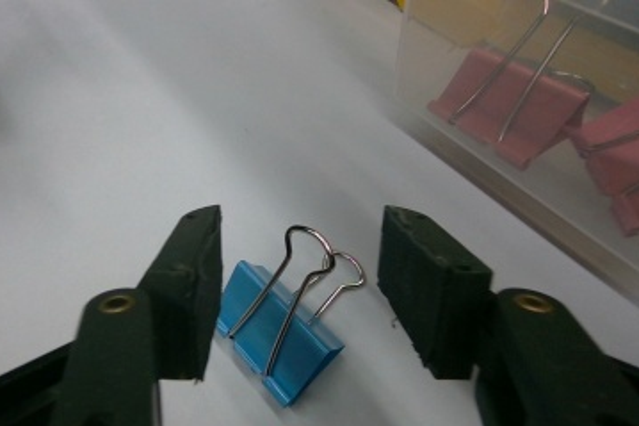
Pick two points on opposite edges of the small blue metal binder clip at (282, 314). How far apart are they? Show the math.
Actual span ≈ 5.3 cm
Edge pixels: (244, 357), (338, 252)
Apparent span = √((338 − 244)² + (357 − 252)²) = 141 px
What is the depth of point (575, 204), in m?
0.12
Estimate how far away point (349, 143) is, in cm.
18.2
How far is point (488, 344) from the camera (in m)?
0.07
